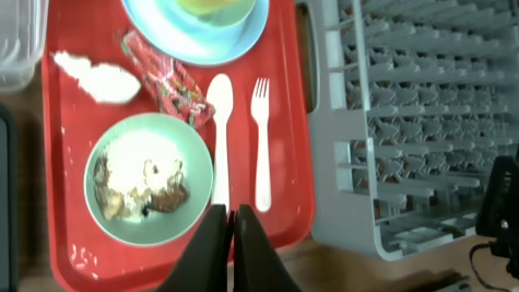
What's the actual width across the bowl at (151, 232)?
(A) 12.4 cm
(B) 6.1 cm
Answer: A
